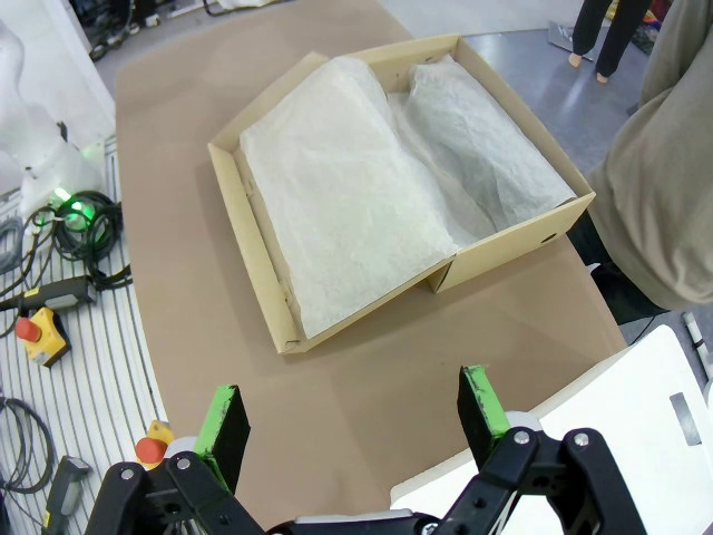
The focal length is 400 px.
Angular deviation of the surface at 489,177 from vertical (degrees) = 2
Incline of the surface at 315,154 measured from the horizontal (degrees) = 34
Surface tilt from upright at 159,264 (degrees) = 90
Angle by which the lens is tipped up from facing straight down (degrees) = 23
